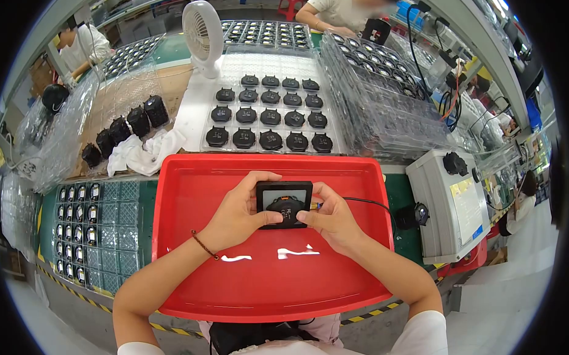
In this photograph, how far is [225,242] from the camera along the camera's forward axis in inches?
8.61

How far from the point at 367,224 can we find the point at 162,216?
402mm

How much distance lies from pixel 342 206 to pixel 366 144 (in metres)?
0.156

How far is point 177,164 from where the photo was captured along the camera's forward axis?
0.302m

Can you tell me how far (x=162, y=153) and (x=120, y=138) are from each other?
135mm

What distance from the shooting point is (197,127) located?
39.5 centimetres

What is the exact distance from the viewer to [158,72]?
0.482 meters

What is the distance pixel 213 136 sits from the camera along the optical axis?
37.3 centimetres

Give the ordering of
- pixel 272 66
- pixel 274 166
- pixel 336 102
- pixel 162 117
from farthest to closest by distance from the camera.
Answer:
pixel 272 66, pixel 336 102, pixel 162 117, pixel 274 166

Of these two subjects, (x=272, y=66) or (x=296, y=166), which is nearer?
(x=296, y=166)

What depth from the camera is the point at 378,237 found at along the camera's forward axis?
344 mm

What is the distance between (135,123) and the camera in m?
0.326

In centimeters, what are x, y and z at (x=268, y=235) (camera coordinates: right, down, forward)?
(-2.9, 10.7, 33.7)

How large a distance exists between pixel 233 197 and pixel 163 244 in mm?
175

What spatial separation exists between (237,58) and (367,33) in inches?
22.54

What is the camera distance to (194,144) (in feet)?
1.217

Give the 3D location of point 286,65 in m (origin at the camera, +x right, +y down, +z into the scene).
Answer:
(0.010, -0.361, 0.526)

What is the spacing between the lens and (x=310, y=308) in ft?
0.908

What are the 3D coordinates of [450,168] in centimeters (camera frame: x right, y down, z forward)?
(40.1, -2.6, 32.0)

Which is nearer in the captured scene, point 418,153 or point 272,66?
point 418,153

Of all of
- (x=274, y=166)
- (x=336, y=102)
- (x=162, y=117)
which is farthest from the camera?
(x=336, y=102)

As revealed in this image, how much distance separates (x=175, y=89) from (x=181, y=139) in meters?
0.234

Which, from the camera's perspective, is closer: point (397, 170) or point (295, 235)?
point (295, 235)
